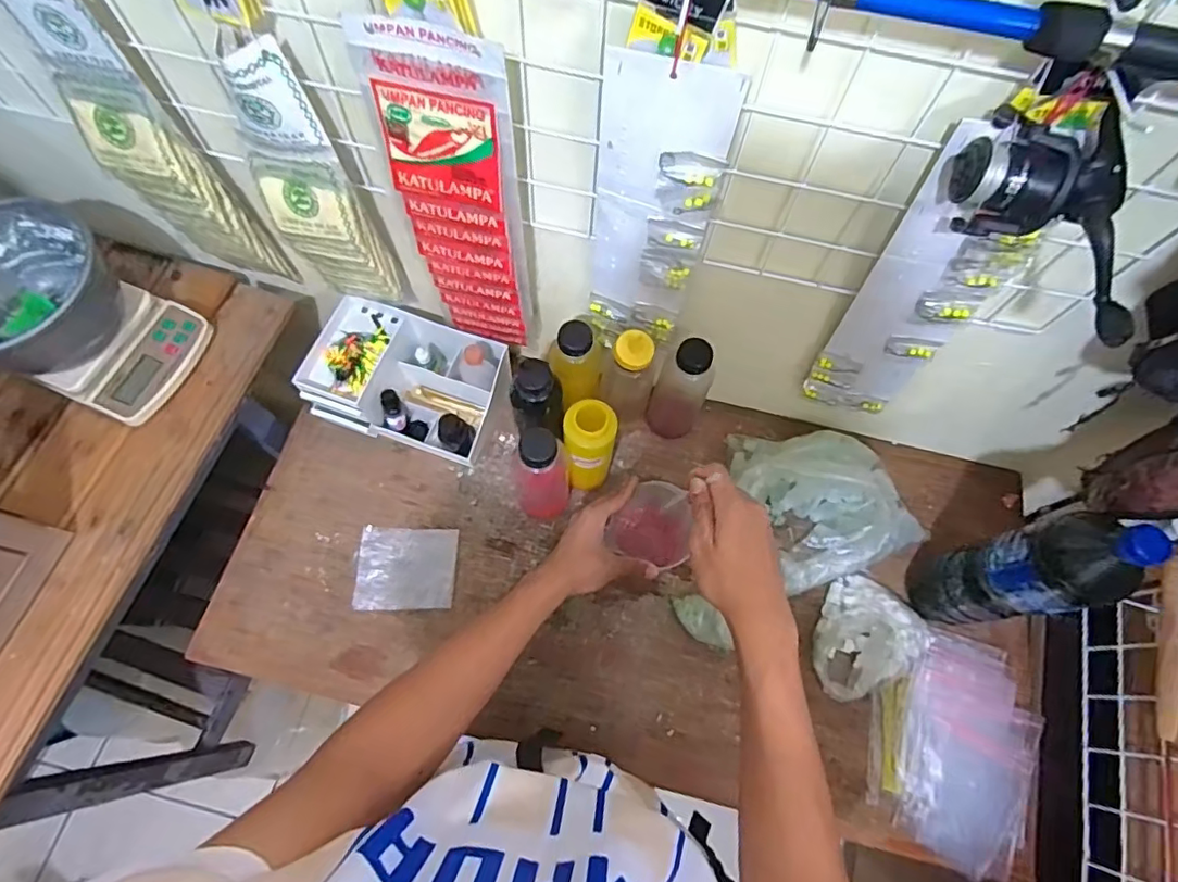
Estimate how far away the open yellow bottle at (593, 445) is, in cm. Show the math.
Edges: (589, 398), (589, 491)
True size ≈ 11.3 cm
Size in the image = 491 - 398 = 93 px
Focal length ≈ 610 px
Depth = focal length * true size / size in the image = 610 * 11.3 / 93 = 74.1 cm
